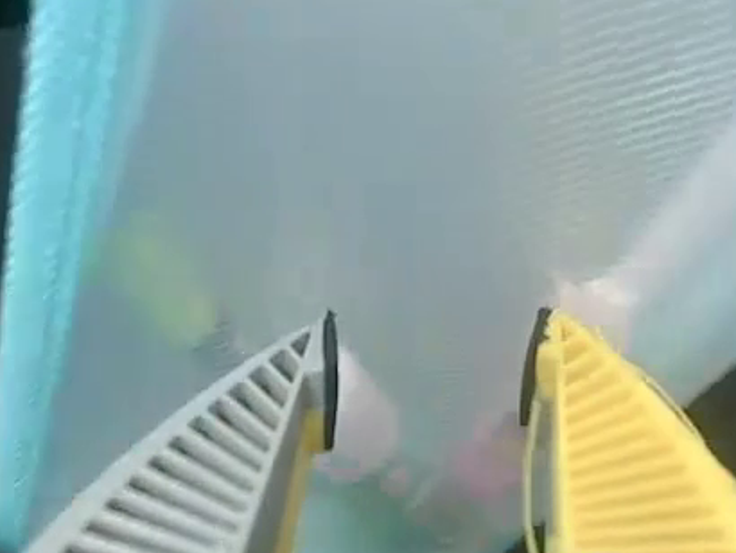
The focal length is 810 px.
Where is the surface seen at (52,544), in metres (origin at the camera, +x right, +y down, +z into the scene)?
(-0.031, 0.027, 0.086)

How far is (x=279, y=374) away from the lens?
0.120 metres

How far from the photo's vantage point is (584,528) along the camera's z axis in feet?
0.308

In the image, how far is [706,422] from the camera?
30.0 centimetres

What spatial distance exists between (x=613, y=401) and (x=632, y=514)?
24mm

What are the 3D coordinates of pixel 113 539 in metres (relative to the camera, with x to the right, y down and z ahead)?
(-0.026, 0.027, 0.090)

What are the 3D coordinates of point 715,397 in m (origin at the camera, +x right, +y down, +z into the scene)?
(0.133, 0.046, 0.308)

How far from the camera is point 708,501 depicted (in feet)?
0.302

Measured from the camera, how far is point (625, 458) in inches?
4.05

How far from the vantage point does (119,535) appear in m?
0.089

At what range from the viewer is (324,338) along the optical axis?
0.130m

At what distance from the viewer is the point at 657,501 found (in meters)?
0.095

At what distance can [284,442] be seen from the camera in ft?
0.354
